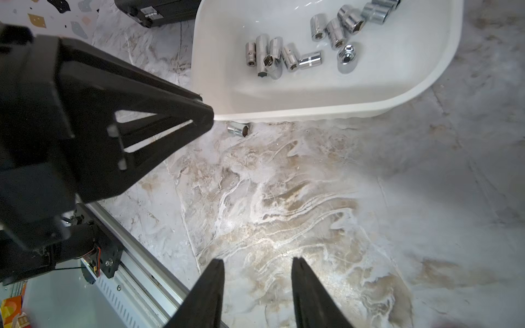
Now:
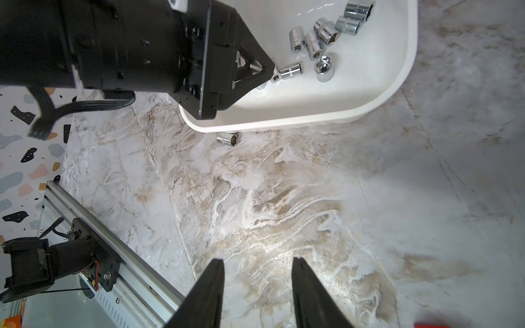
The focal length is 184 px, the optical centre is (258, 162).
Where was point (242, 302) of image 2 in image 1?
[247, 298]
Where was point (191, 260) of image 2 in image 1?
[195, 251]
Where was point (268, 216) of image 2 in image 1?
[277, 212]
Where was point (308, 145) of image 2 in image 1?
[325, 140]
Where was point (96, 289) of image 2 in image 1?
[97, 275]
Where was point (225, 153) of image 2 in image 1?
[235, 144]
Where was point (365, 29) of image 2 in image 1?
[394, 18]
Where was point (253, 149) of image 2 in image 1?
[265, 141]
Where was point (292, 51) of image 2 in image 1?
[312, 39]
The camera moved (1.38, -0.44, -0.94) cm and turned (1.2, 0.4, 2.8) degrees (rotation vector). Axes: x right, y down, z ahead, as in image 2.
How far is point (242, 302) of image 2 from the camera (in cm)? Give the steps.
Same point in image 1: (247, 298)
Lens distortion: small, but non-square pixels can throw off triangulation
Depth by eye ≈ 25.3 cm
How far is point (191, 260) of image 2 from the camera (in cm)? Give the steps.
Same point in image 1: (195, 251)
Lens distortion: small, but non-square pixels can throw off triangulation
Depth by eye ≈ 29.7 cm
